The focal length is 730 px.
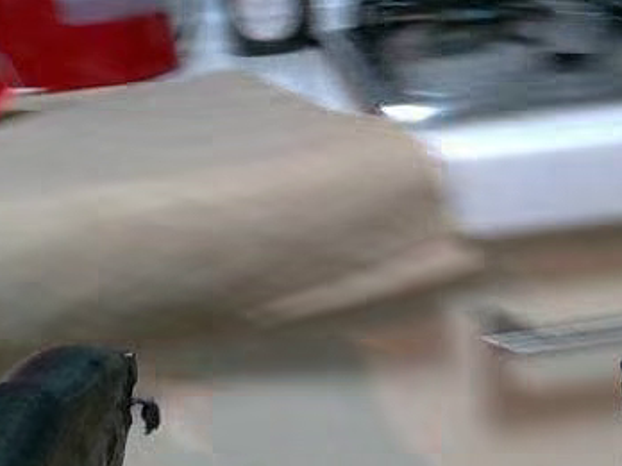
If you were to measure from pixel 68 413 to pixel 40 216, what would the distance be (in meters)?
0.224

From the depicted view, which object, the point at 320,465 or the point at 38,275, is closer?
the point at 38,275

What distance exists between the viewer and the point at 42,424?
0.071 m

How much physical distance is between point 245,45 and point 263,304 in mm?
456

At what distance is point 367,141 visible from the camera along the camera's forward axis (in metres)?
0.296

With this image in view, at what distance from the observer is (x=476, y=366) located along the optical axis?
0.332 meters

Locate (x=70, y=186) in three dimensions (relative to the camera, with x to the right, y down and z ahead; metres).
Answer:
(-0.099, -0.018, 0.301)

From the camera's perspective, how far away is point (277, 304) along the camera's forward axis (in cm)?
29.4

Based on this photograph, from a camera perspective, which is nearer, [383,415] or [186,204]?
[186,204]

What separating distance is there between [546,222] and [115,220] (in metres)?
0.173

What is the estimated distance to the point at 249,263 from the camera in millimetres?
284

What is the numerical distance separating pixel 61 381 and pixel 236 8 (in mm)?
656

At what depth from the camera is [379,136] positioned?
29.8cm

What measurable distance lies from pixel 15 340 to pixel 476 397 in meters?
0.207

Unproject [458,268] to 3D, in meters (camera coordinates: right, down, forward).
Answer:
(0.062, 0.015, 0.302)

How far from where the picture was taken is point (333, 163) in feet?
0.944

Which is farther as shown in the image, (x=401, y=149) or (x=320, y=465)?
(x=320, y=465)

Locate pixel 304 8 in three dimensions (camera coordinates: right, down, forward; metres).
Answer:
(-0.006, -0.206, 0.688)

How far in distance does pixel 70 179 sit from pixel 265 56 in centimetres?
40.8

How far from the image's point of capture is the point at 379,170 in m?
0.283

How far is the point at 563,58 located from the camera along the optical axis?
38.6 cm
